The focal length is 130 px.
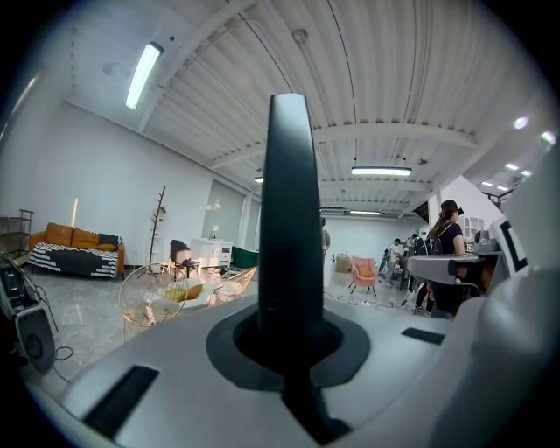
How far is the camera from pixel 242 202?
15.890 ft

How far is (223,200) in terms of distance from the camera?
4.056 meters

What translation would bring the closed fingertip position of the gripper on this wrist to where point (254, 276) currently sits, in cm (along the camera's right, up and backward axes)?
(-77.9, -129.5, -338.0)

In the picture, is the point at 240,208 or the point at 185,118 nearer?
the point at 185,118

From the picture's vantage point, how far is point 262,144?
2.392 m

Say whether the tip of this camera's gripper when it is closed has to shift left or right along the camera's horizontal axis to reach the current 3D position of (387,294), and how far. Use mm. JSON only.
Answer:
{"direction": "right", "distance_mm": 2642}

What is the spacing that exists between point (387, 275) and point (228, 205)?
18.864 ft

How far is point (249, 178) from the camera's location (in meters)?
4.313

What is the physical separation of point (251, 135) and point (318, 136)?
127.0cm

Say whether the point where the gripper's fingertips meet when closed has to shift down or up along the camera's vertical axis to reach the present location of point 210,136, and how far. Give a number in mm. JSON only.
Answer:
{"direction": "up", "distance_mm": 1944}

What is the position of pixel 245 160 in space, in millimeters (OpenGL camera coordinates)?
(-954, 1725, -3174)

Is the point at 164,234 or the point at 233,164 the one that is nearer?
the point at 164,234

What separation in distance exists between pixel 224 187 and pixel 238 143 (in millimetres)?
1857

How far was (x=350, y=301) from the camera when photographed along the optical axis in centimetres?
236.6

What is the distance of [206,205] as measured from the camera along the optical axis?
346.4 centimetres

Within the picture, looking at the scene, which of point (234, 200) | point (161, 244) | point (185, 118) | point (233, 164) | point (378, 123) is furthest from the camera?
point (234, 200)

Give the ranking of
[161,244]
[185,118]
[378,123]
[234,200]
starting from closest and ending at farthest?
[378,123], [185,118], [161,244], [234,200]

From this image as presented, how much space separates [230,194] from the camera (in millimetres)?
4280

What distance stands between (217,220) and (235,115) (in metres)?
2.971

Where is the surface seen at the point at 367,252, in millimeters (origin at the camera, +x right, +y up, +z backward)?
(3520, -1048, -4889)

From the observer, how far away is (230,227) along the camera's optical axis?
14.425 ft

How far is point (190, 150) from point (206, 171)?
2.595 feet

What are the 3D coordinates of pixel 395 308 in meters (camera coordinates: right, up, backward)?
(2.175, -1.575, -1.866)

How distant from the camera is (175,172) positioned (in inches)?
100.95

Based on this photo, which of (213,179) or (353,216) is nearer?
(213,179)

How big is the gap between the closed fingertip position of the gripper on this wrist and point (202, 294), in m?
1.766

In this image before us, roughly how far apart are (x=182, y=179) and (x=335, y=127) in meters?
3.490
